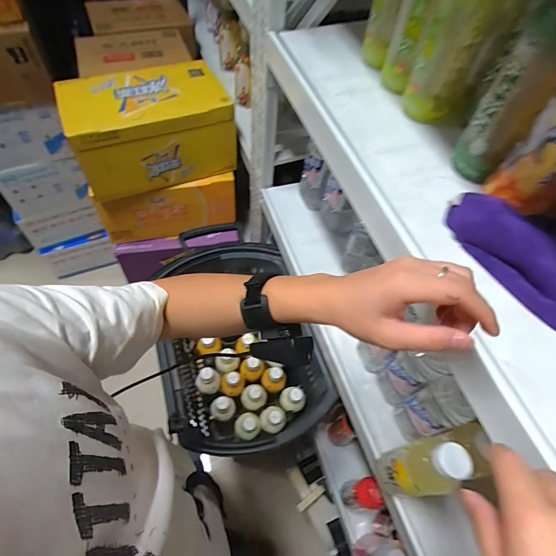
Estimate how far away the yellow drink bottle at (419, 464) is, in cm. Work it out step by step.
Edges: (377, 472), (474, 465)
Real size ≈ 13.4 cm
Size in pixels = √((474 − 377)² + (472 − 465)²) = 97 px
Focal length ≈ 360 px
Distance from the camera = focal length × real size / size in pixels = 360 × 13.4 / 97 = 49.7 cm
